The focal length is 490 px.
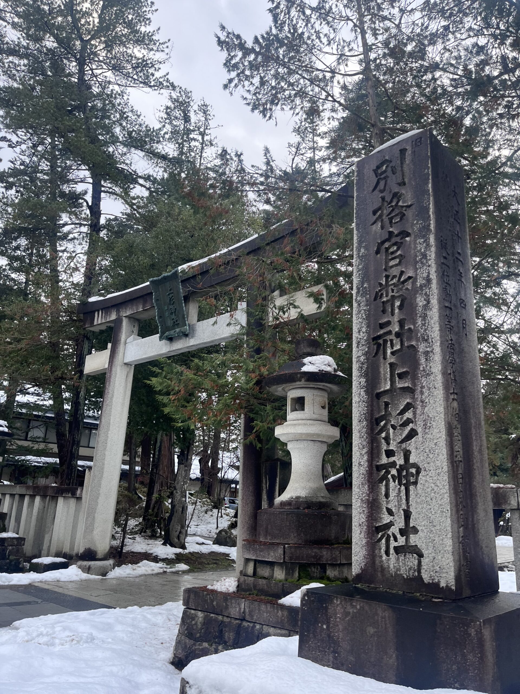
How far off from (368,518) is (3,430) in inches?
383

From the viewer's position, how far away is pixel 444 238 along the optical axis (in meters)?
3.37

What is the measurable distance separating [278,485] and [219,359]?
6.65 feet

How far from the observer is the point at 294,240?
686cm

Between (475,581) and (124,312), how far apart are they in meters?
9.43

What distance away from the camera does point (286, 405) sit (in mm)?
6363

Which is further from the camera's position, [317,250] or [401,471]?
[317,250]

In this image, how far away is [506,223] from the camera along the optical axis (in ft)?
18.9

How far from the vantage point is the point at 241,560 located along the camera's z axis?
253 inches

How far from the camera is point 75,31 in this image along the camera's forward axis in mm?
15305

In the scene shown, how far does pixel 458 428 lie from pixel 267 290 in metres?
4.40

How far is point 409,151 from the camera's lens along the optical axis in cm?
368

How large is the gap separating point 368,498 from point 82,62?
1700 centimetres

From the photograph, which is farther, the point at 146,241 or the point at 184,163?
the point at 184,163

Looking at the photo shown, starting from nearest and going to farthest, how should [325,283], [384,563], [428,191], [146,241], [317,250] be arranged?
[384,563], [428,191], [325,283], [317,250], [146,241]

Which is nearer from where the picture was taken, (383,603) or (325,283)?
(383,603)

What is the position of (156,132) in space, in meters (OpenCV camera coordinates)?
(-3.35, -6.96, 15.95)

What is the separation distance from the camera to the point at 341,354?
6.43 m

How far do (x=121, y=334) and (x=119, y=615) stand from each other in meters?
6.16

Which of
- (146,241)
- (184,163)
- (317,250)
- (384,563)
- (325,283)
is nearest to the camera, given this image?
(384,563)

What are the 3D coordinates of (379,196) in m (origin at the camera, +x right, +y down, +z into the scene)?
(0.92, -1.15, 3.77)

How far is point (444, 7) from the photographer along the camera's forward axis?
255 inches

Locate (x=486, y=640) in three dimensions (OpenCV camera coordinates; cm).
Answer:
(100, 129, 216)
